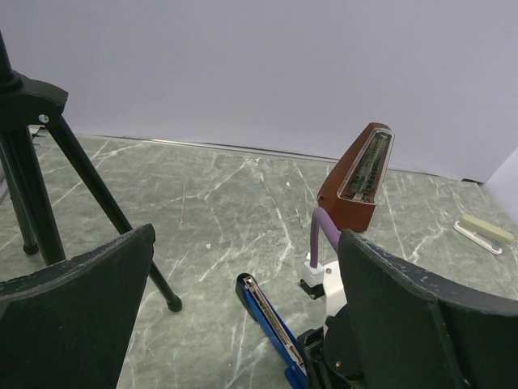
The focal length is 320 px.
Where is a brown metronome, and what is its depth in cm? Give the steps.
Pixel: (348, 194)
Opposite edges: (334, 168), (381, 182)
Size in the image = sqrt((381 - 334)**2 + (182 - 168)**2) = 49 px
True size ~ 9.5 cm
Distance = focal length * true size / size in the image = 320 * 9.5 / 49 = 62.0 cm
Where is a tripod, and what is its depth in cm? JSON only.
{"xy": [29, 101], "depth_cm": 19.8}
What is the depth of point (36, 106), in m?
0.201
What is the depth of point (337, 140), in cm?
79.7
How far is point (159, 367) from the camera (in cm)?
37.6
